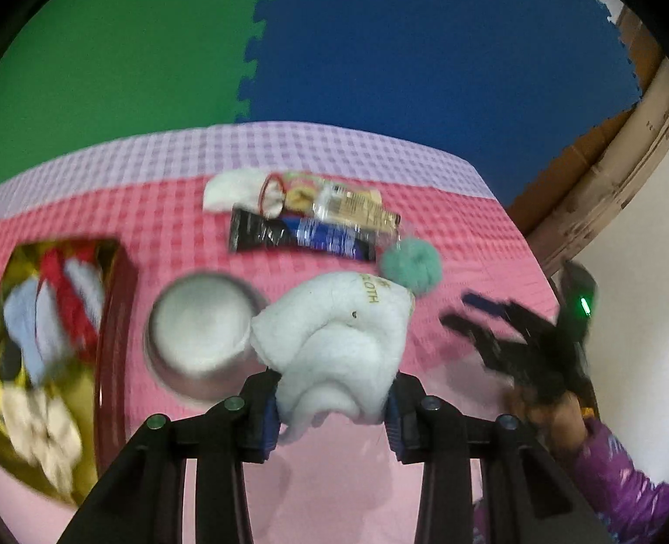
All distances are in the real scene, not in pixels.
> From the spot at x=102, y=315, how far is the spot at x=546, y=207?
Around 150.6 centimeters.
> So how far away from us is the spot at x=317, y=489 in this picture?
It's 16.6 centimeters away.
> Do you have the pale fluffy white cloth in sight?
Yes.
